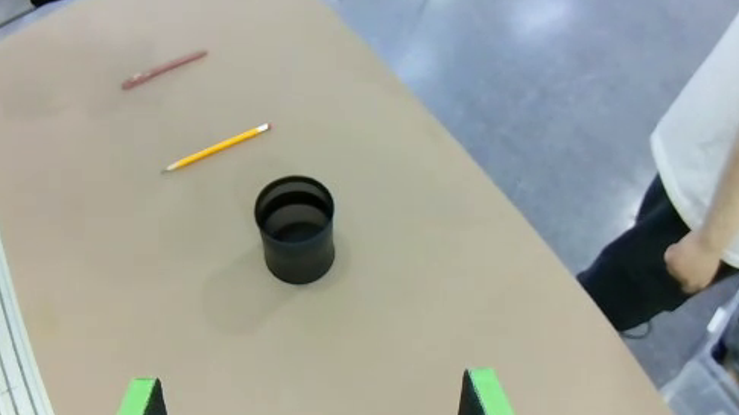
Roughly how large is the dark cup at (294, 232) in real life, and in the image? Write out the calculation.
Actual span ≈ 11.8 cm
Edges: (294, 177), (294, 283)
Span in the image = 283 - 177 = 106 px
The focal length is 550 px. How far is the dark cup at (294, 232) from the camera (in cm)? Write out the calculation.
Depth = focal length * actual span / span in the image = 550 * 11.8 / 106 = 61.2 cm
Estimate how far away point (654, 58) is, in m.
2.073
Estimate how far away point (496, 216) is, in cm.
65.0
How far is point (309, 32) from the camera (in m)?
0.830
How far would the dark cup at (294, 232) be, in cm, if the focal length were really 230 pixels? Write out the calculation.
Depth = focal length * actual span / span in the image = 230 * 11.8 / 106 = 25.6 cm
